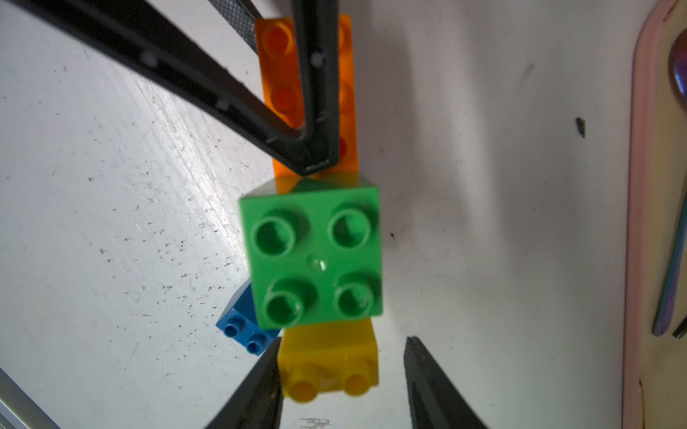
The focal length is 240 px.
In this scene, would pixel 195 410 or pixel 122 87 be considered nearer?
pixel 122 87

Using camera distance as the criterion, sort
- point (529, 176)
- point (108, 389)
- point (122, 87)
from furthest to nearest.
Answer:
point (108, 389) > point (529, 176) > point (122, 87)

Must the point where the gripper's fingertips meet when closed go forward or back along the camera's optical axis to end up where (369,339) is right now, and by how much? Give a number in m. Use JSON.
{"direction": "back", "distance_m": 0.018}

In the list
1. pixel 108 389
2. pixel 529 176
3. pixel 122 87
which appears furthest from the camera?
pixel 108 389

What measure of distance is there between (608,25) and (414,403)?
211 mm

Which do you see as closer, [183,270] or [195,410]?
[183,270]

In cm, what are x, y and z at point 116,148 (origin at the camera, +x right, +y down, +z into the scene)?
(-13.0, -3.4, 13.7)

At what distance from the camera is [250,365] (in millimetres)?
184

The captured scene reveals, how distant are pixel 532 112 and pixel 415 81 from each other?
76 mm

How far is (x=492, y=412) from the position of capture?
0.216 meters

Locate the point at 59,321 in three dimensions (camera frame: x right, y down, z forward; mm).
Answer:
(-193, 69, 163)

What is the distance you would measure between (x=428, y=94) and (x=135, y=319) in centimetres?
23.7

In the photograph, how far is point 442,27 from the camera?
13.1 centimetres

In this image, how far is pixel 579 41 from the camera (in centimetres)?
13.8

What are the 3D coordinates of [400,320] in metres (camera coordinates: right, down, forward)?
(0.043, 0.076, 0.182)

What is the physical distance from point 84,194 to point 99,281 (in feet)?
0.180

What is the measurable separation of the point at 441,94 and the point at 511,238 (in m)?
0.105

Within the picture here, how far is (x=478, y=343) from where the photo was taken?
19.3 cm

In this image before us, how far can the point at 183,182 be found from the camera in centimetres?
14.4

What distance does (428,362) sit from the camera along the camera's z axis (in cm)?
7.7

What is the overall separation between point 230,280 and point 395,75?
15.9cm

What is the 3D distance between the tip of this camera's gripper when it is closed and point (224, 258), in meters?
0.104

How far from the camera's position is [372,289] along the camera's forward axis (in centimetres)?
7.1

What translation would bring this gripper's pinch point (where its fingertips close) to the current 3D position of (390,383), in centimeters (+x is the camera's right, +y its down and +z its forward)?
(3.7, 8.1, 10.3)

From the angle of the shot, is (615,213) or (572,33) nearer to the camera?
(572,33)

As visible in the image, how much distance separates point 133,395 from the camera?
7.25 inches

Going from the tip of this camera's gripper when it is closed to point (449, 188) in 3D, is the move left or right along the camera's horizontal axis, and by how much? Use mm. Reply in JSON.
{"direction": "right", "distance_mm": 68}
